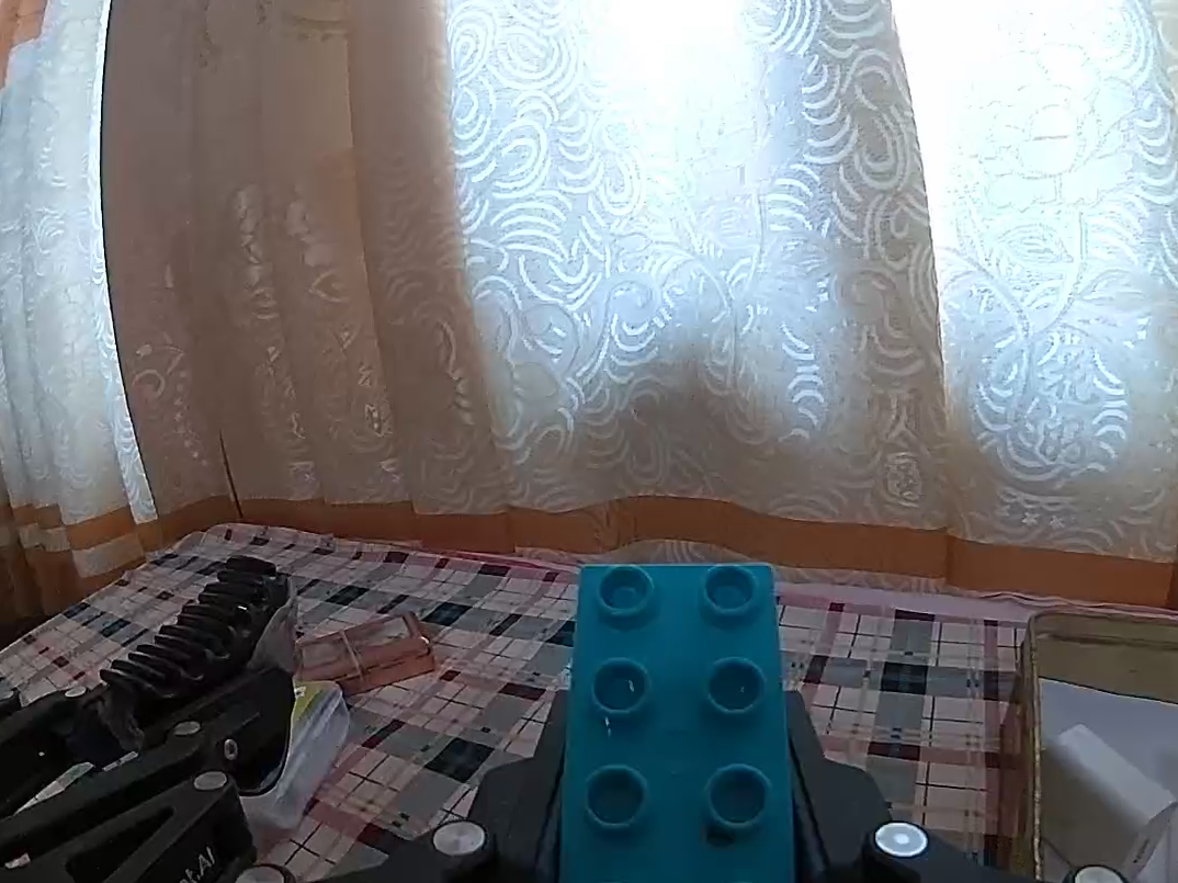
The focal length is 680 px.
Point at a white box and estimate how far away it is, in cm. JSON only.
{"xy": [1106, 813], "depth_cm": 16.1}
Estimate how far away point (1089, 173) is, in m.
0.243
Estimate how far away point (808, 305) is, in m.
0.326
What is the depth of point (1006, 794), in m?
0.203
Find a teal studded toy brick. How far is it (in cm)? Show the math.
Pixel: (679, 768)
Edge pixels: (564, 770), (789, 770)
Size in pixels = 789 − 564 = 225 px
True size ≈ 3.1 cm
Depth = focal length × true size ÷ size in pixels = 680 × 3.1 ÷ 225 = 9.4 cm
